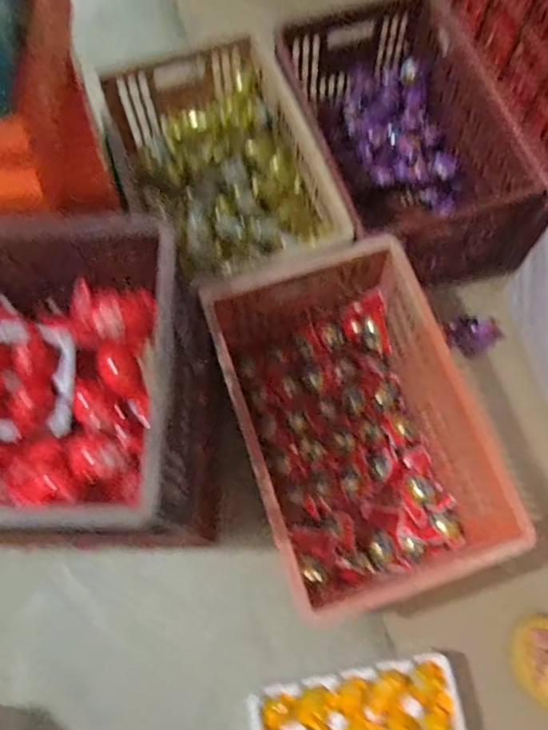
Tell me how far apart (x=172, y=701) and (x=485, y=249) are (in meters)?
0.910

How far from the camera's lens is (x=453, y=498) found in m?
0.903

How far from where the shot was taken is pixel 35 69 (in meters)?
0.551

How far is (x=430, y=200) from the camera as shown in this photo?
109.1 cm

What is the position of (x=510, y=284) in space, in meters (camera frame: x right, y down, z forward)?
(0.430, -0.146, 1.018)

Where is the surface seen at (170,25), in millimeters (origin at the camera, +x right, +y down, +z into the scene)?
(-235, -771, 1276)

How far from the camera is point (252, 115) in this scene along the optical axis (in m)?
1.062

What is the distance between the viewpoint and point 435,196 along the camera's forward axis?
1083 millimetres

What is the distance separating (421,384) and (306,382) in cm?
19.6

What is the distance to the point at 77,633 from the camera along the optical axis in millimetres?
875

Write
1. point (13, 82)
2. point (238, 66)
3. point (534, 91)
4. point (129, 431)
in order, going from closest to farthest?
point (13, 82)
point (129, 431)
point (534, 91)
point (238, 66)

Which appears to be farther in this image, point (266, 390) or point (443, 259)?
point (443, 259)

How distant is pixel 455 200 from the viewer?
107.4 centimetres

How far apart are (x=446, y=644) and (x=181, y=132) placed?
39.57 inches

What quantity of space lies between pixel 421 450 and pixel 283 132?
620 millimetres

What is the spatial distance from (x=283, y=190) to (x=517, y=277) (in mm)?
444

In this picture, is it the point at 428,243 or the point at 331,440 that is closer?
the point at 331,440

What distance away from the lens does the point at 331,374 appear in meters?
0.977

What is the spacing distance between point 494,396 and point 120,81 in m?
0.858

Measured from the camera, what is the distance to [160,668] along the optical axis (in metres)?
0.871

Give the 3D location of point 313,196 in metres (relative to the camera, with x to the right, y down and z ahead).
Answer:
(0.067, -0.285, 0.948)

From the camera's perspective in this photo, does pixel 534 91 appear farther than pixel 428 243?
No

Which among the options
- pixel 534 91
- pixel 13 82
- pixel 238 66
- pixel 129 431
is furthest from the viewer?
pixel 238 66
